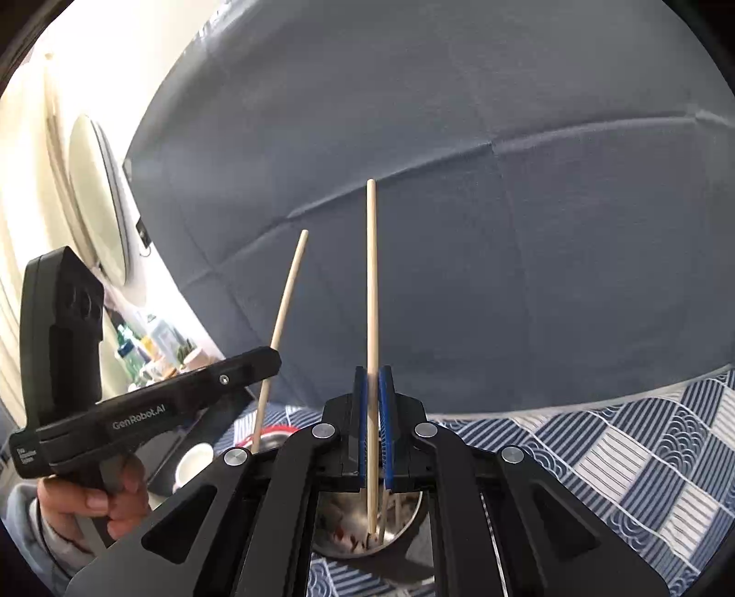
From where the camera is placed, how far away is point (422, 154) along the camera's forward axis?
0.197 meters

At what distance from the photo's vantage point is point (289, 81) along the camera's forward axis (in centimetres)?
19.5

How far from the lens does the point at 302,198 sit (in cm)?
26.2

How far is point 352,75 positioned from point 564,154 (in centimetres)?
17.8

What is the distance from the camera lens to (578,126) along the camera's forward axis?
0.130m

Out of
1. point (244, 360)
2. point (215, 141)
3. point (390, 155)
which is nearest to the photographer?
point (244, 360)

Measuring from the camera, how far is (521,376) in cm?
27.9

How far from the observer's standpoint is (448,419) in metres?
0.362

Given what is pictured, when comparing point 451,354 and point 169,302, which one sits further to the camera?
point 169,302

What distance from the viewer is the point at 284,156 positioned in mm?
242

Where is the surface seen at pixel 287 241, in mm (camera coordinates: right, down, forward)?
(-87, -71, 300)

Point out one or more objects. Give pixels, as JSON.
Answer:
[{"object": "steel holder", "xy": [404, 528]}, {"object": "chopstick", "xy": [371, 322]}]

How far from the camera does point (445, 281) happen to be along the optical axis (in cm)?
25.3

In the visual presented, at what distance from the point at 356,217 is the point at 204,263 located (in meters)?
0.290

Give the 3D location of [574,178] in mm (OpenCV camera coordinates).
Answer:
(157, -96, 154)

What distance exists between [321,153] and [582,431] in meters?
0.416

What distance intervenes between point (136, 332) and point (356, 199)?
100.0 centimetres

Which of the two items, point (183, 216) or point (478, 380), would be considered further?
point (183, 216)
